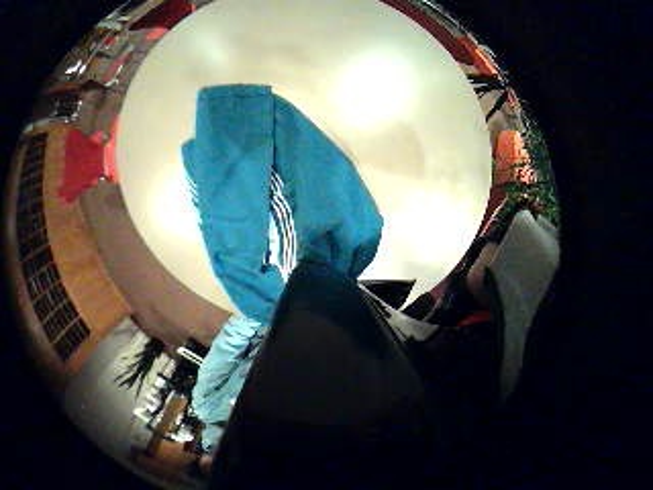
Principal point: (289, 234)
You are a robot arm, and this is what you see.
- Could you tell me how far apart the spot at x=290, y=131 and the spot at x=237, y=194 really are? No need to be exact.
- As the crow flies, the spot at x=290, y=131 to the spot at x=237, y=194 is 11 cm.
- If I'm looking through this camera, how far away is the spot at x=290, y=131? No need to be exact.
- Measured from the camera, the spot at x=290, y=131 is 18 cm away.
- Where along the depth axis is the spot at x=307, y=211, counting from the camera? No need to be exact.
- Measured from the camera, the spot at x=307, y=211 is 21 cm away.
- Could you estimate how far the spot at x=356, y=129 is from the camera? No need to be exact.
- From the viewpoint of this photo, the spot at x=356, y=129 is 18 cm away.
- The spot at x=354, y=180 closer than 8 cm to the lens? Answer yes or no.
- No.
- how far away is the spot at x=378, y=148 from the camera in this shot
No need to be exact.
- From where the picture was taken, the spot at x=378, y=148 is about 18 cm away.
